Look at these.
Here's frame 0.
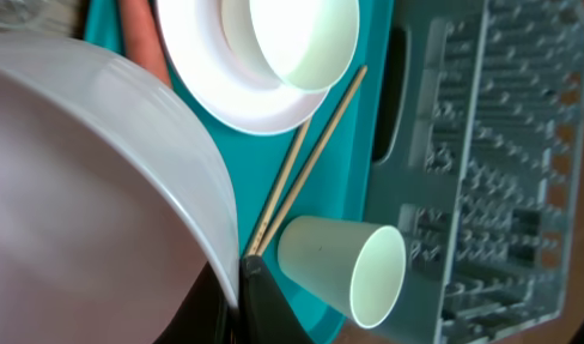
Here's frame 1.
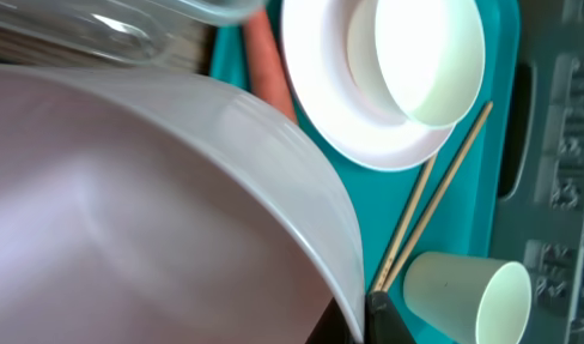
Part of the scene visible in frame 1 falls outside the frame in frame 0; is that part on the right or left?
left
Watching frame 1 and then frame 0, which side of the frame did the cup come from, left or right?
right
